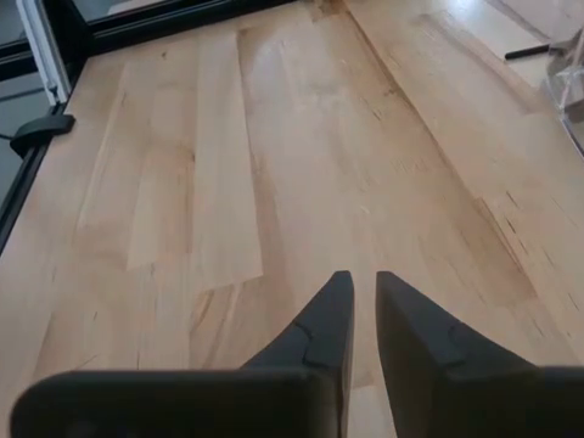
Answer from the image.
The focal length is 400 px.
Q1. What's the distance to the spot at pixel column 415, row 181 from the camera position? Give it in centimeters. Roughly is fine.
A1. 26 centimeters

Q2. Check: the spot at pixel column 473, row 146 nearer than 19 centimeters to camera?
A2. No

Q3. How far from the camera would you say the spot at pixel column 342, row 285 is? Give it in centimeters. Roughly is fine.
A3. 9 centimeters

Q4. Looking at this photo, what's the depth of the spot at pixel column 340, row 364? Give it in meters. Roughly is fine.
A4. 0.06 meters

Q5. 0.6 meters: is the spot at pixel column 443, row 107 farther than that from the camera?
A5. No

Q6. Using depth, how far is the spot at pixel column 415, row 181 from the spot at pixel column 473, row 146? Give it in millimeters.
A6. 53 millimeters

